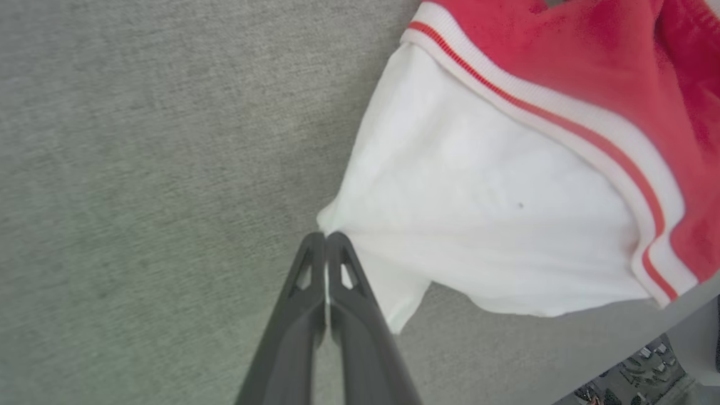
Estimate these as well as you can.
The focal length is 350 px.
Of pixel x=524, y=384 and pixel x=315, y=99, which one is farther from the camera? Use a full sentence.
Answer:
Comparing pixel x=524, y=384 and pixel x=315, y=99, the more distant object is pixel x=524, y=384.
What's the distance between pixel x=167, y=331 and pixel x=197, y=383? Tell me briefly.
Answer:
The distance of pixel x=167, y=331 from pixel x=197, y=383 is about 27 millimeters.
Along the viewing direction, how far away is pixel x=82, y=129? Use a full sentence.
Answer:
The distance between the camera and pixel x=82, y=129 comes out to 118 millimeters.
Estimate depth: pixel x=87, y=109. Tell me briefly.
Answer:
Pixel x=87, y=109 appears at a camera distance of 117 millimeters.
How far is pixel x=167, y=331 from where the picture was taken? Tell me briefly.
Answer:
Looking through the camera, pixel x=167, y=331 is about 137 millimeters away.
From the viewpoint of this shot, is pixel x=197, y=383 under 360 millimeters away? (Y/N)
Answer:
Y
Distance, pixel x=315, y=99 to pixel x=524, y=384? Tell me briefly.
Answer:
The straight-line distance between pixel x=315, y=99 and pixel x=524, y=384 is 190 millimeters.
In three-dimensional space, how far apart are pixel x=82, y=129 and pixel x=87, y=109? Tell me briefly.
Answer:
Pixel x=82, y=129 and pixel x=87, y=109 sit about 8 millimeters from each other.
